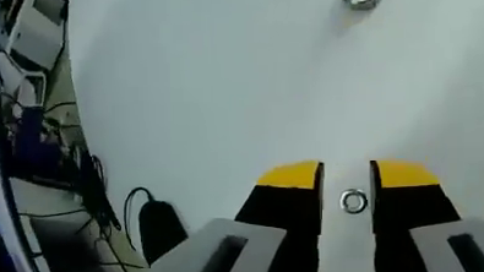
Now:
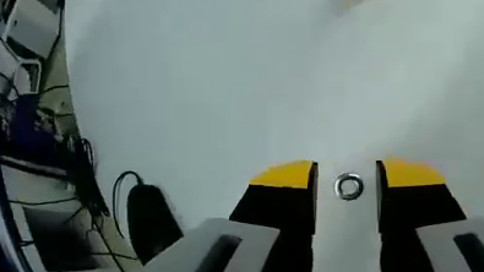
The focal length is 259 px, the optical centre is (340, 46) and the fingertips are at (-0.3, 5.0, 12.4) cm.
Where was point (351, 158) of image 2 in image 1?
[353, 164]
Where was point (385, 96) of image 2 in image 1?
[385, 108]
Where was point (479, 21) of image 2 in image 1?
[478, 31]
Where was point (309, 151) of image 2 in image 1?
[313, 155]
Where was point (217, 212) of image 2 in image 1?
[222, 215]
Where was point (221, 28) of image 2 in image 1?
[223, 46]
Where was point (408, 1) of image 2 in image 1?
[407, 18]
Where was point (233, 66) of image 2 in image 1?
[236, 84]
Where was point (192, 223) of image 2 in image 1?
[197, 225]
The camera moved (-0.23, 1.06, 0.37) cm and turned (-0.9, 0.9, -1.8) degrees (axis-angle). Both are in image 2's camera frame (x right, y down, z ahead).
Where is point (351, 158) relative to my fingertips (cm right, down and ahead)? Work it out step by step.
Same point in image 1: (353, 164)
Lens distortion: small
With the camera's turn undone = (353, 164) rotated by (0.9, -0.9, 1.8) degrees = (345, 159)
Shift in x = 345 - 351 = -6 px, too small to triangulate
Depth ≈ 16.8 cm
Right of the camera ≈ 0.8 cm
Down from the camera ≈ 7.7 cm
From the fingertips = (right, down, depth) - fingertips = (0.8, 7.7, 16.8) - (-0.3, 5.0, 12.4) = (1.1, 2.7, 4.4) cm
Between the fingers? no
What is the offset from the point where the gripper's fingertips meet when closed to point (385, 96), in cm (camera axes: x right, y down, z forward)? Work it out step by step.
Same point in image 1: (385, 108)
Lens distortion: too large to triangulate
Depth ≈ 18.2 cm
Right of the camera = (x - centre x) * depth / focal length = (385 - 340) * 18.2 / 259 = 3.2 cm
Down from the camera = (y - centre y) * depth / focal length = (96 - 46) * 18.2 / 259 = 3.5 cm
From the fingertips = (right, down, depth) - fingertips = (3.2, 3.5, 18.2) - (-0.3, 5.0, 12.4) = (3.5, -1.5, 5.8) cm
Between the fingers? no
